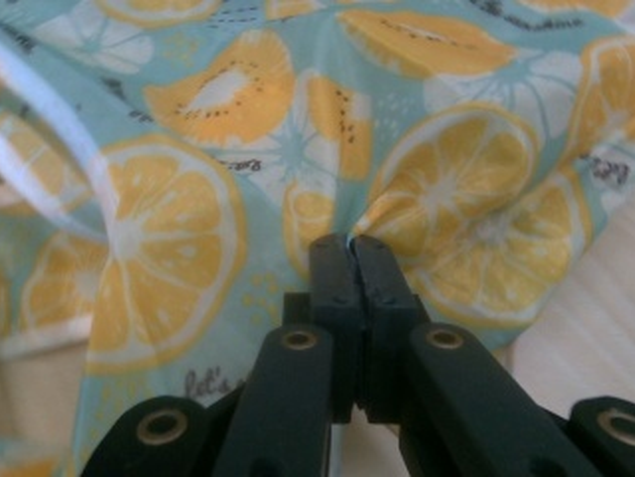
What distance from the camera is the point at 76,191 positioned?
159mm

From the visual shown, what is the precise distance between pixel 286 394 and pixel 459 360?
27 millimetres

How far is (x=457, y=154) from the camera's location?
129 mm

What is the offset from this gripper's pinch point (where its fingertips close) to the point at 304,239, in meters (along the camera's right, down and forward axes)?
(-0.009, -0.006, 0.014)

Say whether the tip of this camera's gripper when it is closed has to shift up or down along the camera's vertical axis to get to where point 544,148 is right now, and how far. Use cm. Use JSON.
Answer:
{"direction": "up", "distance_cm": 3.3}

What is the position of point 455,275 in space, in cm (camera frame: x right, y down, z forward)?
(4.4, 1.2, 14.0)

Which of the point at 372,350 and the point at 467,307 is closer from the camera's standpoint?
the point at 372,350

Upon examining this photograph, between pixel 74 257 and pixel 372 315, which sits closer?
pixel 372 315

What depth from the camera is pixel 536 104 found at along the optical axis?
13.0 cm

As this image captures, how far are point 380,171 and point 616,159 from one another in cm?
8.3

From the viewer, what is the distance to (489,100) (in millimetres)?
129

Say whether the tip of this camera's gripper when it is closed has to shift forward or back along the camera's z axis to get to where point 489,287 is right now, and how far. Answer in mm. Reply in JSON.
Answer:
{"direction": "forward", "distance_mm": 23}

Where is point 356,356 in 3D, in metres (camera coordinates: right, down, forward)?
(0.007, 0.022, 0.079)

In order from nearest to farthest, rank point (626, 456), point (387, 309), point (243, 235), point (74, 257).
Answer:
point (626, 456), point (387, 309), point (243, 235), point (74, 257)

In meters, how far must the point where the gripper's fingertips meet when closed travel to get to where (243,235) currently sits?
0.032

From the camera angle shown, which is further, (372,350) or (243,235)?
(243,235)

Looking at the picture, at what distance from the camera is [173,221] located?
0.123 metres

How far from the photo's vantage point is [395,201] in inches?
4.99

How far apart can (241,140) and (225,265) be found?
0.163 ft

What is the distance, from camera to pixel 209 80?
0.169 meters

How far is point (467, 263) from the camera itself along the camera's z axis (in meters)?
0.143

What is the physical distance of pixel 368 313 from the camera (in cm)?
8.1

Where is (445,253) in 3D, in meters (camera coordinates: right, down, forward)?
(0.042, 0.005, 0.143)

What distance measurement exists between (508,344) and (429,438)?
73 mm

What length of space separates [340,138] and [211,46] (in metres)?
0.081

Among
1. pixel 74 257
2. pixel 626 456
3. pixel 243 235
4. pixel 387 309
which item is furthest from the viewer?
pixel 74 257

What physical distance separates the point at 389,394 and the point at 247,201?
2.89 inches
